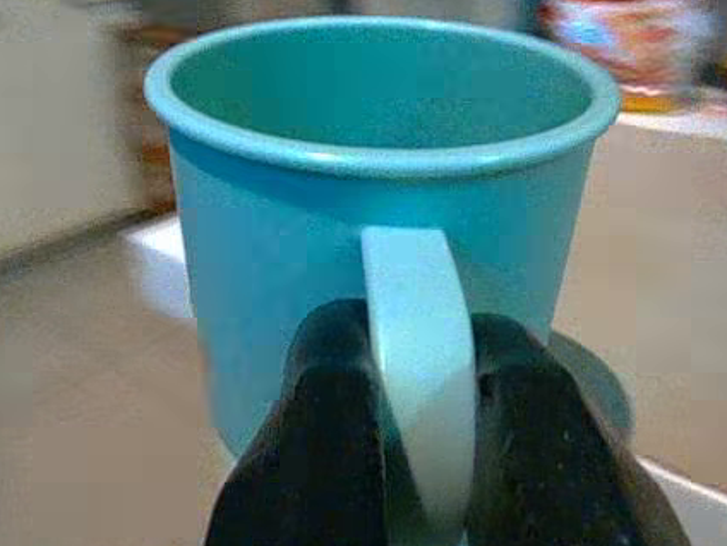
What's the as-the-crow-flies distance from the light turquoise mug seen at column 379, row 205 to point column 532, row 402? 40 mm
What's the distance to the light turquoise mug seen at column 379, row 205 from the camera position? 99 mm
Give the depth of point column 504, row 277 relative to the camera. 119 mm
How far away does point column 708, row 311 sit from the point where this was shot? 257 mm
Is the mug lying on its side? No, it's upright.
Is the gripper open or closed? Closed around a handle
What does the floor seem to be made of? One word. Tile
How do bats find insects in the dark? Many bats use echolocation, listening for the echoes of their own calls.
